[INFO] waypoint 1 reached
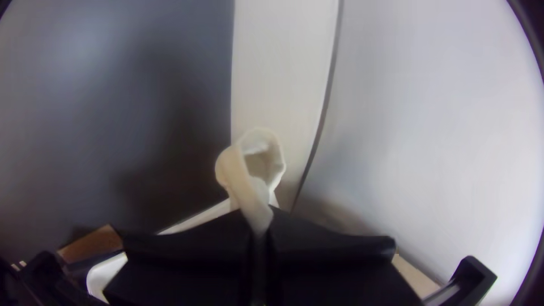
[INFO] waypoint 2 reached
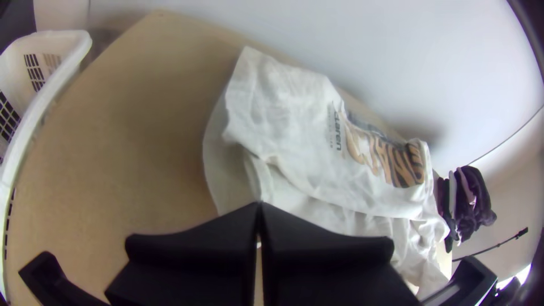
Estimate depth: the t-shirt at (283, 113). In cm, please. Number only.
21.9
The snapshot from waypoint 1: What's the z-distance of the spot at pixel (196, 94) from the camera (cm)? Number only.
88.5
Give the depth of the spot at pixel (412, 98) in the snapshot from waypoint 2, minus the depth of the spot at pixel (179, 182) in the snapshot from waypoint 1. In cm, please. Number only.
-58.4
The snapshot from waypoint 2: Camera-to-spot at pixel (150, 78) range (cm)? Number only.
20.1
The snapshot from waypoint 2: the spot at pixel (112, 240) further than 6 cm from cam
yes
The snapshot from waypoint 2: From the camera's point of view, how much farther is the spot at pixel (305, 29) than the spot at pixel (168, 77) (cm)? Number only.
16.4
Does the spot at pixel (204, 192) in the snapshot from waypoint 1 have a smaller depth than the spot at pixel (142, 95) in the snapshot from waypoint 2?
no
